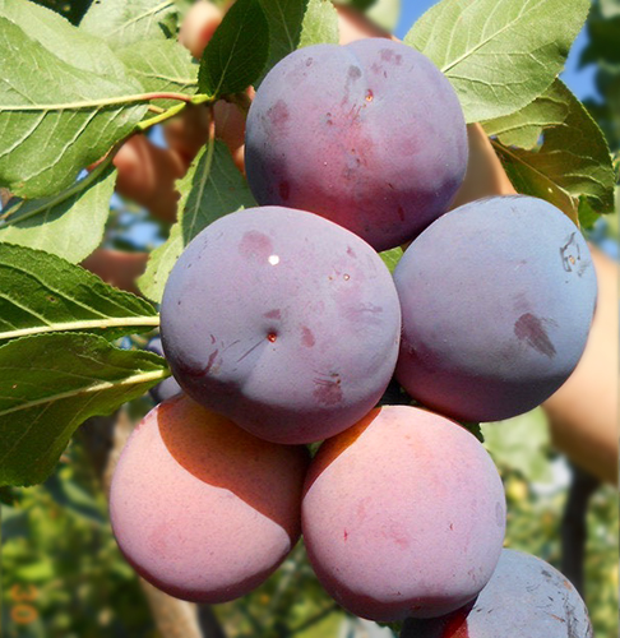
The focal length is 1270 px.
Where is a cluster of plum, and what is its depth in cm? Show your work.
Location: (339, 351)
Opposite edges: (334, 596), (396, 45)
Span in the image = sqrt((396 - 334)**2 + (596 - 45)**2) = 554 px
True span ~ 12.4 cm
Depth = focal length * true span / span in the image = 1270 * 12.4 / 554 = 28.4 cm
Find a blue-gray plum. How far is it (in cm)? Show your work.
Location: (281, 324)
Opposite edges: (179, 260), (383, 388)
Span in the image = sqrt((383 - 179)**2 + (388 - 260)**2) = 241 px
True span ~ 5.1 cm
Depth = focal length * true span / span in the image = 1270 * 5.1 / 241 = 26.9 cm
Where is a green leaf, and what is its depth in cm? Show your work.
Location: (198, 211)
Opposite edges: (144, 294), (231, 157)
Span in the image = sqrt((231 - 144)**2 + (294 - 157)**2) = 162 px
True span ~ 4.2 cm
Depth = focal length * true span / span in the image = 1270 * 4.2 / 162 = 32.9 cm
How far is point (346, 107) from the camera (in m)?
0.288
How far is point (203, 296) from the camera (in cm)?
27.0
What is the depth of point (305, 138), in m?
0.288
